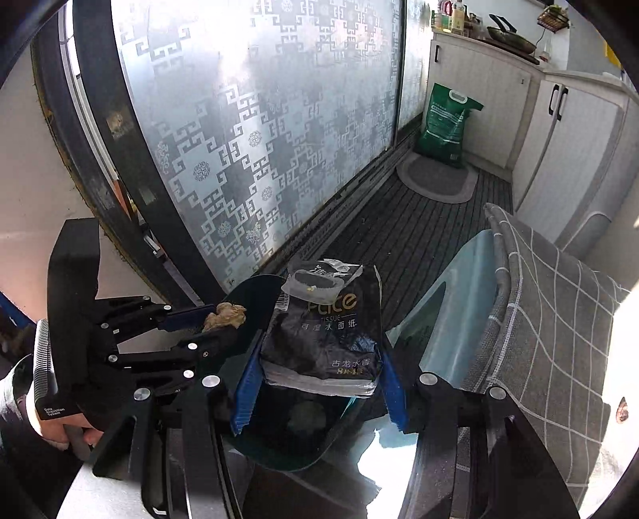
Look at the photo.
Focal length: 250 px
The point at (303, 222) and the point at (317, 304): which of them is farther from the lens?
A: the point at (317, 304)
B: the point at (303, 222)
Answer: B
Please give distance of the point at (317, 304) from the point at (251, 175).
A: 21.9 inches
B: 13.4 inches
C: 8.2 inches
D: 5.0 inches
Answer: B
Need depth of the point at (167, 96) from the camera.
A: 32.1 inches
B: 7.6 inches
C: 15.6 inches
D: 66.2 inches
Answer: B
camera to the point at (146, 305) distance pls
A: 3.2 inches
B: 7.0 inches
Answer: B
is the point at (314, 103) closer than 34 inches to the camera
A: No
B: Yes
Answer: B
